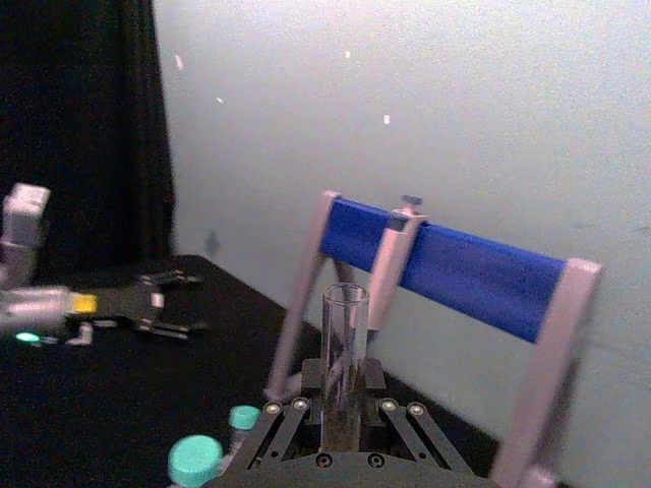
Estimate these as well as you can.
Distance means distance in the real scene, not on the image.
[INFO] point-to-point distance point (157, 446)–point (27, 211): 28.0 centimetres
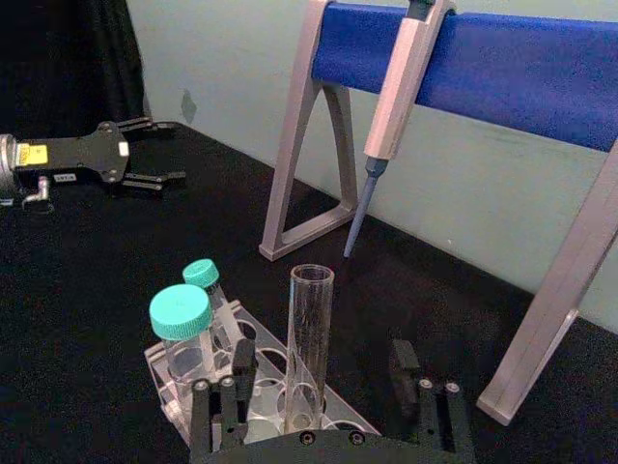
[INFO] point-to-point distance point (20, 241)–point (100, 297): 17.5 centimetres
